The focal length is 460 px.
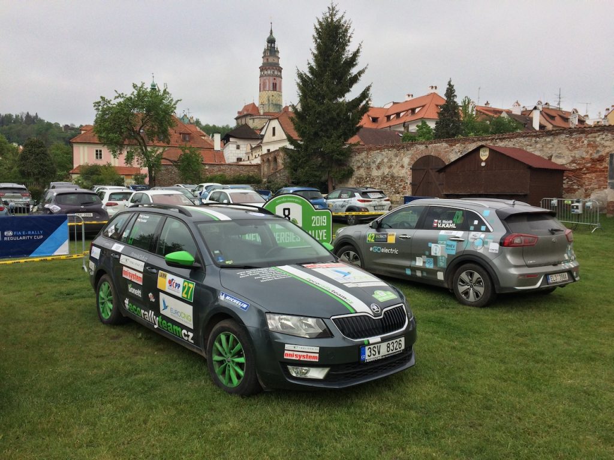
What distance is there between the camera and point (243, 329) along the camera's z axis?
12.5ft

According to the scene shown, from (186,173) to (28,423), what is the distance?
3971 centimetres

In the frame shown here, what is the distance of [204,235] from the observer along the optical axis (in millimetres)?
4742

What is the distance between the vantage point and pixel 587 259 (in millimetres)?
11406

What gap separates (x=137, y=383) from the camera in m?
4.23

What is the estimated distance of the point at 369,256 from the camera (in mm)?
8555

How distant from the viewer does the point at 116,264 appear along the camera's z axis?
571cm

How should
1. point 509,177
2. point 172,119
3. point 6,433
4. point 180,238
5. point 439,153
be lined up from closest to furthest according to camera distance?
1. point 6,433
2. point 180,238
3. point 509,177
4. point 439,153
5. point 172,119

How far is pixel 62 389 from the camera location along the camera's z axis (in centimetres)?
409

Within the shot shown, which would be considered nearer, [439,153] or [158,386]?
[158,386]

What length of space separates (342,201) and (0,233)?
1365 centimetres

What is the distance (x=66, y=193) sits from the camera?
1455 cm

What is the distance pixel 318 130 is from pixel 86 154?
4561cm

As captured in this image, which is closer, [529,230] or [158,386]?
[158,386]

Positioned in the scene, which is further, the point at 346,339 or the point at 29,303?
the point at 29,303

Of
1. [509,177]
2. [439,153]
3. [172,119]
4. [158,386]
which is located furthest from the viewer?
[172,119]

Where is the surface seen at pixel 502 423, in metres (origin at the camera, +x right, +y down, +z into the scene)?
(1.49, 1.47, 3.53)

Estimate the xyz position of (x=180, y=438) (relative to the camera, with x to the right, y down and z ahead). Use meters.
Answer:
(-0.90, 1.48, 3.29)

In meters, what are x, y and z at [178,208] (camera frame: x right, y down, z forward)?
(-1.48, -0.25, 5.36)

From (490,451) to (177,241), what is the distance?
3.45 meters

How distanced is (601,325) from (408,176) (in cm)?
2215

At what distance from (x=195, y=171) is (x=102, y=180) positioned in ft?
42.1

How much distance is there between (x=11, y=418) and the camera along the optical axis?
11.6ft
